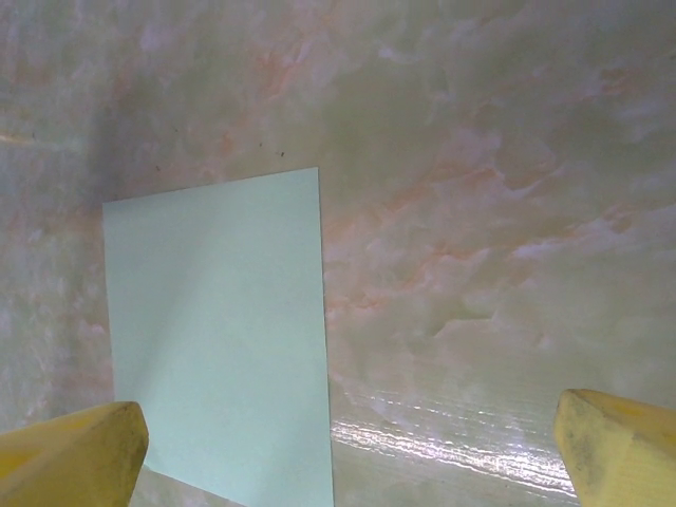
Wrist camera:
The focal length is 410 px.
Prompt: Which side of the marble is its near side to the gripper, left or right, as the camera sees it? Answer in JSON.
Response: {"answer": "left"}

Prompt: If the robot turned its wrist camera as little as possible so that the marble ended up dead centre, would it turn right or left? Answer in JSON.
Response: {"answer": "right"}

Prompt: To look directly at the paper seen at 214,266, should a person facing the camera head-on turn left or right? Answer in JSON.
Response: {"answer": "right"}

